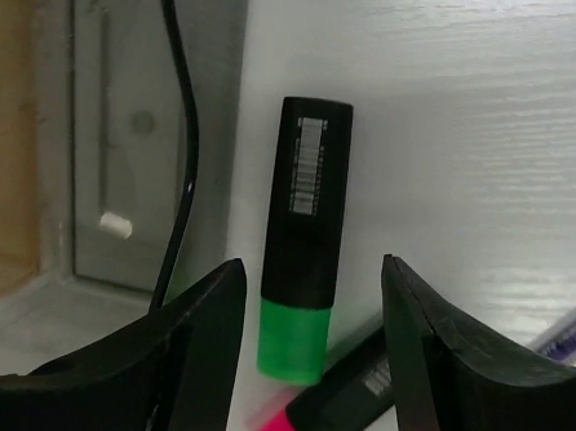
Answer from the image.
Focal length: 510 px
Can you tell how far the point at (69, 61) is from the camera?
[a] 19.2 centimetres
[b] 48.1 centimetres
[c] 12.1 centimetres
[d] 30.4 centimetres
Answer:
a
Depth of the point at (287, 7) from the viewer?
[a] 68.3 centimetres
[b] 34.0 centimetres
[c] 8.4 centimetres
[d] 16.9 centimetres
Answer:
d
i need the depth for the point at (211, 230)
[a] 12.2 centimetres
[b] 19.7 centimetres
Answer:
b
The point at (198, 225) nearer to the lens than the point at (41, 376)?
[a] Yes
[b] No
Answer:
b
